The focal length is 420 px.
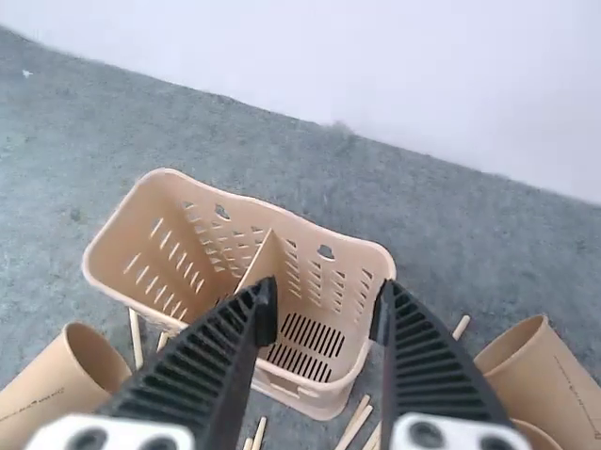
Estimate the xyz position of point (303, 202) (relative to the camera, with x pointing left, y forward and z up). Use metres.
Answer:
(-0.003, 0.419, 0.022)

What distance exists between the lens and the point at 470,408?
0.084 m

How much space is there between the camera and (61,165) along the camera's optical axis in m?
0.460

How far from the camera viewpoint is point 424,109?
39.8 centimetres

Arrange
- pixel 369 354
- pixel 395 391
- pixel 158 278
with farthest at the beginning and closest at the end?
pixel 369 354, pixel 158 278, pixel 395 391

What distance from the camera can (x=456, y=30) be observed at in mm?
327

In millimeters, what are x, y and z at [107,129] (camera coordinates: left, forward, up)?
(215, 483, 107)

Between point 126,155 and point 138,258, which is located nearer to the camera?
point 138,258

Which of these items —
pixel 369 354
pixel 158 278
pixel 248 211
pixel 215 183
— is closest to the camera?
pixel 248 211

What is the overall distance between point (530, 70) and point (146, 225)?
1.009ft

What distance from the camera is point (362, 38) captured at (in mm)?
366

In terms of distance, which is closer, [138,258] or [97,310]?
[138,258]

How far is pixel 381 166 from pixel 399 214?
61 millimetres

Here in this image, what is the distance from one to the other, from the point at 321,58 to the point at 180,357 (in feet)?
1.188

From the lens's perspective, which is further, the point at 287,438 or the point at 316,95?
the point at 316,95

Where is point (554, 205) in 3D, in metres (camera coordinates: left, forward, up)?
(-0.243, 0.403, 0.019)

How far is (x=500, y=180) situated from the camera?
421mm

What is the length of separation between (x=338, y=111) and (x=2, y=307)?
1.198 feet

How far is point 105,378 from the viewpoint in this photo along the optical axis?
32.9 centimetres

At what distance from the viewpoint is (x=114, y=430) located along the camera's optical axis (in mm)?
73

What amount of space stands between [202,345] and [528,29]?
12.78 inches

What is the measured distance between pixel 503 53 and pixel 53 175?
44.2 centimetres

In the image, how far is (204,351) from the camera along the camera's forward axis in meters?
0.099
